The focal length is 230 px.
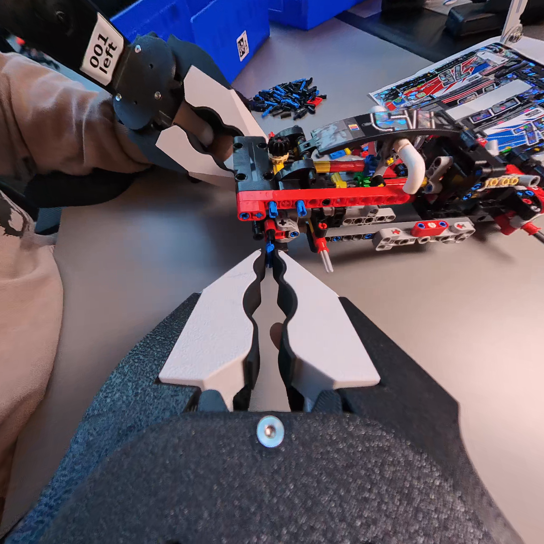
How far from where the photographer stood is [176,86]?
18.5 centimetres

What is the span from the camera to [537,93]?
24.4 cm

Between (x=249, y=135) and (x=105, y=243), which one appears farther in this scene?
(x=105, y=243)

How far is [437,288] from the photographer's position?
17.9cm

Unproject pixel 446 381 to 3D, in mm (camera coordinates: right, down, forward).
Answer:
(114, 72, 149)

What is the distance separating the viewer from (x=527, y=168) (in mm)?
165

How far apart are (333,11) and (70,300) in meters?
0.701

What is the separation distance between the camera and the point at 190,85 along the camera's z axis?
0.181 m

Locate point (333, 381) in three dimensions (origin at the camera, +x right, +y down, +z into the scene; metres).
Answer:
(0.017, 0.030, 0.064)

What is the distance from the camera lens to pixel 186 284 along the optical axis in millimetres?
227

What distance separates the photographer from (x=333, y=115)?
0.315 meters

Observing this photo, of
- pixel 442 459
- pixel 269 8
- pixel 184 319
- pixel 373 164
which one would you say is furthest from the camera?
pixel 269 8

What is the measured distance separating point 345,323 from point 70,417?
0.777ft

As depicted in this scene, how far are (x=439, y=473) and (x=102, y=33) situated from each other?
0.958 ft

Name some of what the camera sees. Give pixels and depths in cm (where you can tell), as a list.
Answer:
- small blue pin (268, 247)
- chassis (338, 188): 14.0 cm

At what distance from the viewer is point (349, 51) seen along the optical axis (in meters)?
0.396

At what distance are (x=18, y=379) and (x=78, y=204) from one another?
0.239m

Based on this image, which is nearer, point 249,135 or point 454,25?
point 249,135
